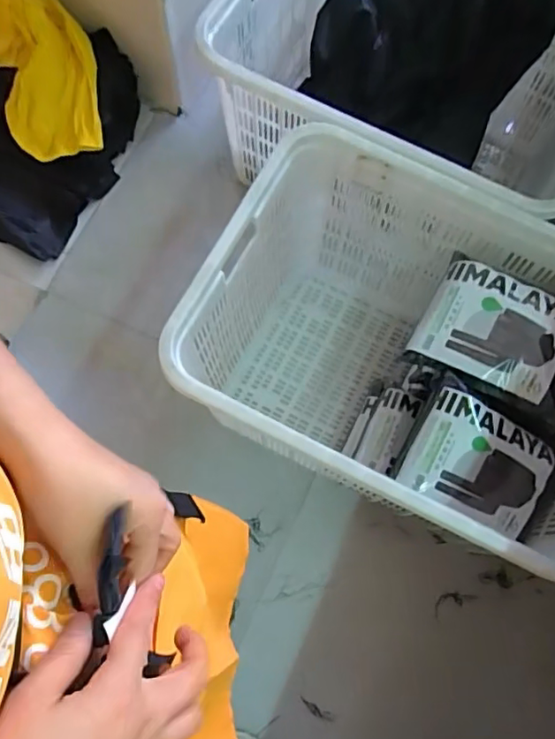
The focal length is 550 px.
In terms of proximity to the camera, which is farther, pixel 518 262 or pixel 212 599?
pixel 518 262

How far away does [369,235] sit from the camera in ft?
4.127

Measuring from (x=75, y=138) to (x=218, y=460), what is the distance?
80.6 centimetres

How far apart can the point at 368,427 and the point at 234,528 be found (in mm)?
524

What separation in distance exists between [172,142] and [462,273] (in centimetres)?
84.8

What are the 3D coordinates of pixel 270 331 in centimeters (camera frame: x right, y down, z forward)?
(-1.5, -8.2, 133.9)

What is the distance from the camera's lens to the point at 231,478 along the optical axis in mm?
1213

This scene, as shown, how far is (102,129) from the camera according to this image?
4.531 ft

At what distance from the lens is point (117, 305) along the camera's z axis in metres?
1.371

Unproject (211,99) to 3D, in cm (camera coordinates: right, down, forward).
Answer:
(-16.1, -65.2, 147.0)

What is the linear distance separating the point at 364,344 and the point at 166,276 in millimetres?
508

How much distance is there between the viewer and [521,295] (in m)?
1.056

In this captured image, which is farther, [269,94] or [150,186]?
[150,186]

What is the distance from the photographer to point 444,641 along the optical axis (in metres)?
1.119

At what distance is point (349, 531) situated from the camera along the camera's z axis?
1184 millimetres

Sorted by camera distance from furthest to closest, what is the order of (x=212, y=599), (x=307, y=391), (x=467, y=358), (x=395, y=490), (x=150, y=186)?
(x=150, y=186) → (x=307, y=391) → (x=467, y=358) → (x=395, y=490) → (x=212, y=599)

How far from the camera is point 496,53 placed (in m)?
1.330

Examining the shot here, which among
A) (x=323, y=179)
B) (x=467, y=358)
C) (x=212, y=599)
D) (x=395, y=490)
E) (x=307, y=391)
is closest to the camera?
(x=212, y=599)

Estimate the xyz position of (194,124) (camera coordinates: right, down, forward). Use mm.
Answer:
(-209, -609, 1510)

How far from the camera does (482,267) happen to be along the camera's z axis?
1078 mm

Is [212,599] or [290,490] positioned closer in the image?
[212,599]

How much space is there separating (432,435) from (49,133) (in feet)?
3.557

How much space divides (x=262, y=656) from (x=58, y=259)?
1.031 metres
